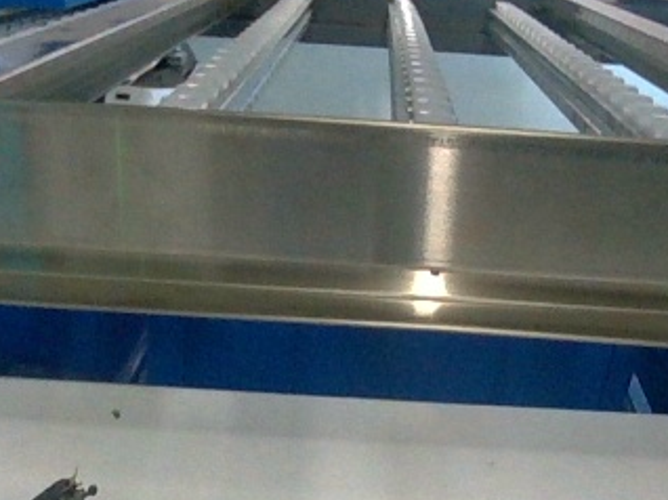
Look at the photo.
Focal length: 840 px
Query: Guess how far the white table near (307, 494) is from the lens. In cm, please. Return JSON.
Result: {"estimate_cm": 41.1}
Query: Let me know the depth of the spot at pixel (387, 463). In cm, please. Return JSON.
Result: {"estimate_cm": 43.4}
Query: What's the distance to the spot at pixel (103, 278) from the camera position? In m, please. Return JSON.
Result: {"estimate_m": 0.393}
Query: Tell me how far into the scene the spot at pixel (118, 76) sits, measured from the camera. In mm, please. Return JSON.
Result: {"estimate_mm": 646}
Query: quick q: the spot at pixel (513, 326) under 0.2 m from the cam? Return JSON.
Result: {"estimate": false}
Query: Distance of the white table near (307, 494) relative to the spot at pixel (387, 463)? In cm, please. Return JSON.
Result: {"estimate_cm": 4.8}
